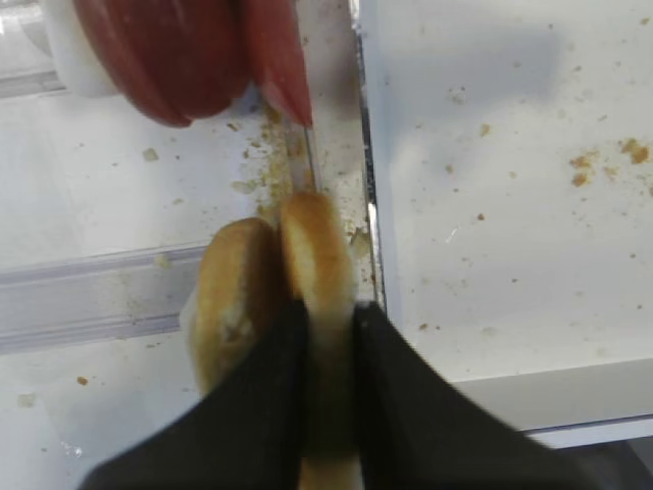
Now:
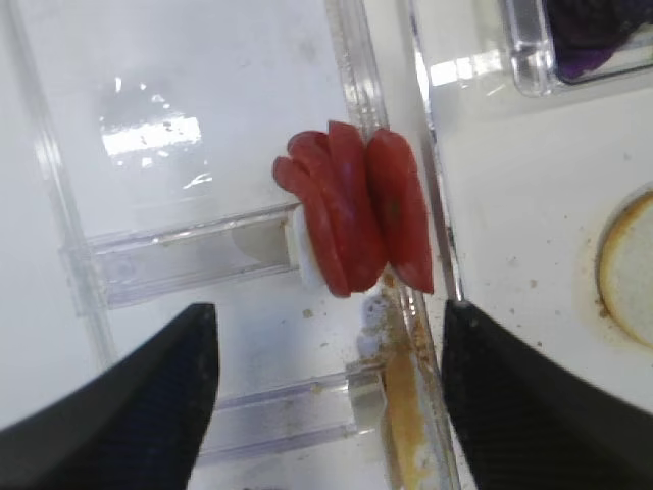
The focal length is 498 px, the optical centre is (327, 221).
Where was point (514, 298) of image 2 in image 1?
[455, 151]
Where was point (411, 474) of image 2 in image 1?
hidden
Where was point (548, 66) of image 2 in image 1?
out of view
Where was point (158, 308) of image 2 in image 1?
out of view
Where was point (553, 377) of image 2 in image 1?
on the gripper
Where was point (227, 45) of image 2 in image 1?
out of view
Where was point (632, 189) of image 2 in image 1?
out of view
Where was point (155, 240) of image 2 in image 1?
out of view
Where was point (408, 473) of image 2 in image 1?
hidden
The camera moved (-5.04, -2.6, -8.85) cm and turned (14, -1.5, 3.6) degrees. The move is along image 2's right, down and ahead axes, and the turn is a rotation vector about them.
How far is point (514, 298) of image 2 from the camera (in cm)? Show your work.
Same point in image 1: (455, 151)
Lens distortion: small
Without the rotation = (455, 151) rotated by (-14, 1.5, -3.6) degrees = (467, 265)
Parallax in x = 467 - 514 = -47 px
Pixels from centre = 467 - 327 = 140 px
Depth = (focal length × move right - pixels from centre × move ahead) / parallax = (498 × (-5.04) - 140 × (-8.85)) / (-47) = (-2509.92 - (-1239)) / (-47) = -1270.92 / (-47) = 27.0 cm
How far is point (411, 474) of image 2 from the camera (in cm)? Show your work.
Same point in image 1: hidden, so can't triangulate
Depth ≈ 20.0 cm
